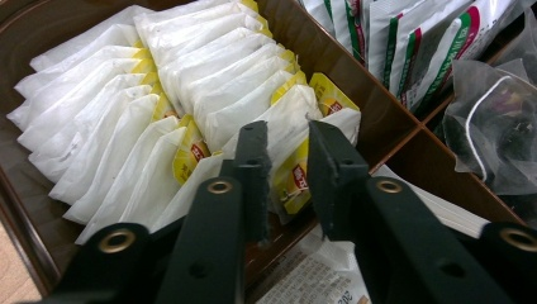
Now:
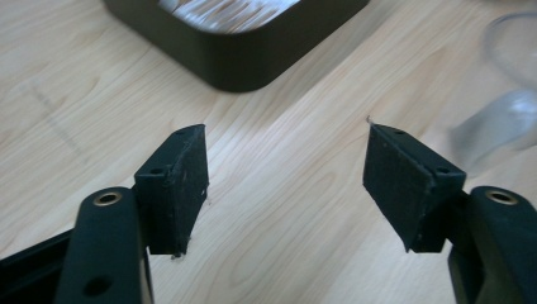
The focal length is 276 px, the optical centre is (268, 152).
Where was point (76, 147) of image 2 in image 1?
out of view
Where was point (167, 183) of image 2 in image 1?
on the gripper
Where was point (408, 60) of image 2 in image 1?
out of view
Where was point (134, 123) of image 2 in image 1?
out of view
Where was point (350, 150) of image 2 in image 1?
out of view
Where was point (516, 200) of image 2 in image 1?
on the gripper
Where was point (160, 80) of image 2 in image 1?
out of view
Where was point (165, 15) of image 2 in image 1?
out of view
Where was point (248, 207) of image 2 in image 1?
out of view
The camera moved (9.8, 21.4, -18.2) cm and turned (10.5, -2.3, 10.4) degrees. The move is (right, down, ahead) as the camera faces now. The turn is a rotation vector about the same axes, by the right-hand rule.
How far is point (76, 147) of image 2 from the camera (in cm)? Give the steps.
Same point in image 1: out of view, so can't triangulate
Depth by eye ≈ 22.0 cm
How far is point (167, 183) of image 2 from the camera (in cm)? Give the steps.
Same point in image 1: it moves with the camera, so can't triangulate
Depth by eye ≈ 7.5 cm
